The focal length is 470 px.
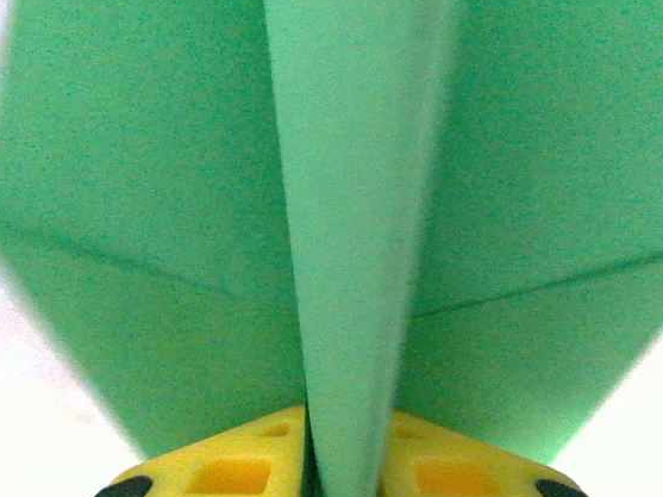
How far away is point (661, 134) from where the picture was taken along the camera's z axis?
0.262 feet

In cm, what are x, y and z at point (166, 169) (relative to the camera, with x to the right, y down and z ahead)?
(-2.8, -1.3, 8.0)

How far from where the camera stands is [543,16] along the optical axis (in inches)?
2.96

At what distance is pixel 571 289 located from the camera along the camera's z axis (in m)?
0.09

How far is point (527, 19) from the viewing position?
0.247 feet

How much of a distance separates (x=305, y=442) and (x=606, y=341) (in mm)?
60

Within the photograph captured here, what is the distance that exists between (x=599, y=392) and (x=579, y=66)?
0.06 m

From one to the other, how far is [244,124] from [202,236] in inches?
0.81

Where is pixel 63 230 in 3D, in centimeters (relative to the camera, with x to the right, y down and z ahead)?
(-4.6, -0.3, 8.1)

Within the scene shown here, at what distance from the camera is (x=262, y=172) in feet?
0.26

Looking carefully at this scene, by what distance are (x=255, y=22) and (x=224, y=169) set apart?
0.02m

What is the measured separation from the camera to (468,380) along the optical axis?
87mm

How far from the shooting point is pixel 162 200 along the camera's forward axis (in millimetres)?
81

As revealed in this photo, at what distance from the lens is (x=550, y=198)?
0.269 feet

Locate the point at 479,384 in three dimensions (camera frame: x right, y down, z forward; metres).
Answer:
(0.028, 0.026, 0.087)

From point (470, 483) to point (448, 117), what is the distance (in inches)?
2.28

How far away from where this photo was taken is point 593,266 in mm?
85
